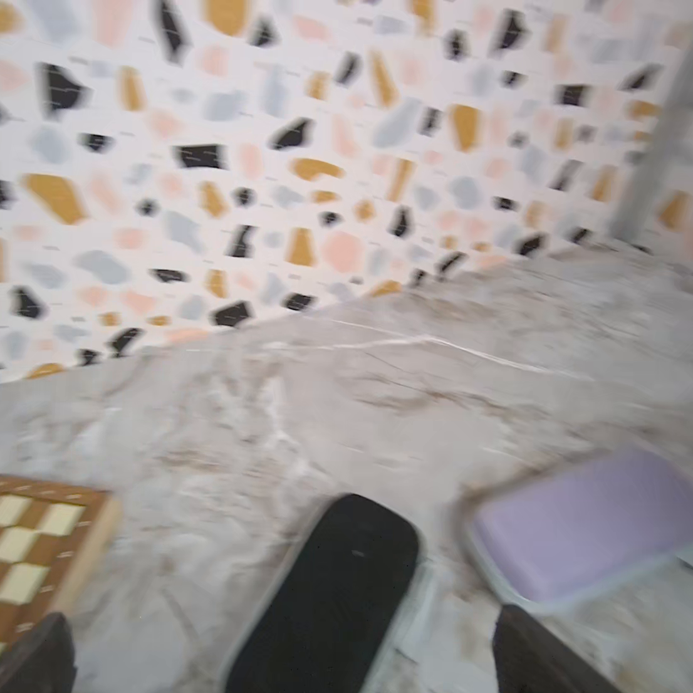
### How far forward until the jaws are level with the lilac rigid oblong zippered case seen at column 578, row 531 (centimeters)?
around 19.7 cm

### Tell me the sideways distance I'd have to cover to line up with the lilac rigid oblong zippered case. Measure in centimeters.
24.1 cm to the right

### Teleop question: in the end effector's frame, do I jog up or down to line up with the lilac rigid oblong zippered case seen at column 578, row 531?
down

